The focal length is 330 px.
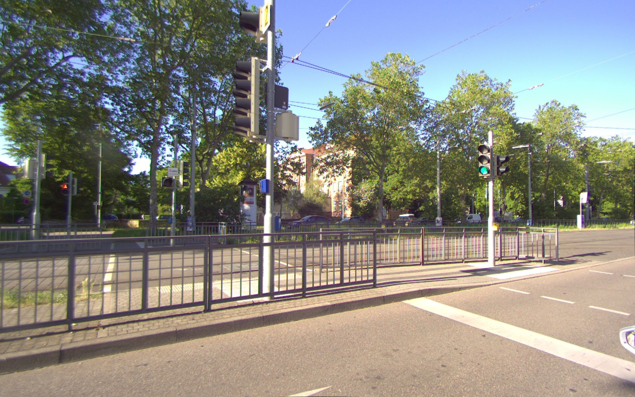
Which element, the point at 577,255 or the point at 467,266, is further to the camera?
the point at 577,255

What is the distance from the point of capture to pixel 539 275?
7.22m

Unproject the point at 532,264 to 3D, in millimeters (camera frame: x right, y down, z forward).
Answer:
(5566, 1591, 8536)

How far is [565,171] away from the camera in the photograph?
172 feet

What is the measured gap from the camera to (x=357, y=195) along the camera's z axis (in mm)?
54244

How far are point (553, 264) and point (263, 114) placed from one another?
8431 millimetres

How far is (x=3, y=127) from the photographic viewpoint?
29.9 metres

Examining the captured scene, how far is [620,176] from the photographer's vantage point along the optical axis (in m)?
61.8

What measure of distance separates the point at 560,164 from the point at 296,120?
54.7 metres

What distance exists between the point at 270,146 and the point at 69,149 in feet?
137

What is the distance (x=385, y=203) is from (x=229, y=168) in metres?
31.8

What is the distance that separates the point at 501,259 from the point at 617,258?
388cm

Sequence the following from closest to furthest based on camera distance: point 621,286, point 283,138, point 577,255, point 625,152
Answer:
point 283,138, point 621,286, point 577,255, point 625,152

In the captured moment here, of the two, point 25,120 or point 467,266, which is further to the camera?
point 25,120

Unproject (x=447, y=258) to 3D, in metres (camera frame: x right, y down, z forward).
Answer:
(3.57, 1.54, 9.11)

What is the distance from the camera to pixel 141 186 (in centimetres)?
3928

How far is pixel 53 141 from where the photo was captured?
3369 centimetres

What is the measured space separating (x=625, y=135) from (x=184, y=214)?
7922cm

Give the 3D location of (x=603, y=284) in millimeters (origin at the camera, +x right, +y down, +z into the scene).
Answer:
(5632, 1586, 6461)

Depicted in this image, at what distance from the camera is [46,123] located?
107 feet

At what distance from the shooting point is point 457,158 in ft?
118

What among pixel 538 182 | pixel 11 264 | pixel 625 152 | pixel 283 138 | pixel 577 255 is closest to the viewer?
pixel 283 138

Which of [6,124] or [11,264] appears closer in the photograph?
[11,264]
